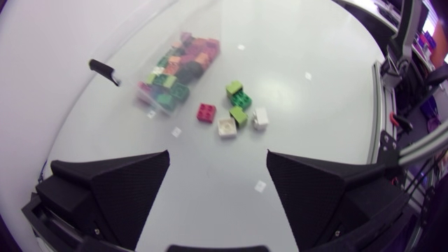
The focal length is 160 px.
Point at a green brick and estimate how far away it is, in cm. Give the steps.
Pixel: (239, 115)
Edge pixels: (234, 107), (244, 125)
Span in the image = sqrt((244 - 234)**2 + (125 - 107)**2) = 21 px
Real span ~ 3.8 cm
Depth = focal length * real span / span in the image = 160 * 3.8 / 21 = 29.0 cm
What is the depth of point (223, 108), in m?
0.336
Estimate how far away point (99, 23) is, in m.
0.393
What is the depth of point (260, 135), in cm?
30.0
